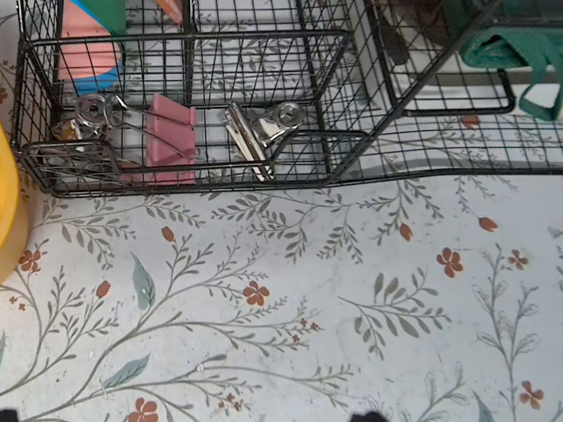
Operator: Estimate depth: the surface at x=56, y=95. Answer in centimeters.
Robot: 28.3 centimeters, roughly.
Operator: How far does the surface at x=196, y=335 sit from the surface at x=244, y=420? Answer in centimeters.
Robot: Just about 5.0 centimeters.
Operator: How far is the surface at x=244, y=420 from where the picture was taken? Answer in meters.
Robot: The surface at x=244, y=420 sits about 0.258 meters away.
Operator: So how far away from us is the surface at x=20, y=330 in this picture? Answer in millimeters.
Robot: Somewhere near 238 millimeters.
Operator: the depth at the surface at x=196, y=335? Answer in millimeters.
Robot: It's about 264 millimeters away.
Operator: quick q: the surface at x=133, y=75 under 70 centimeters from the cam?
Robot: yes
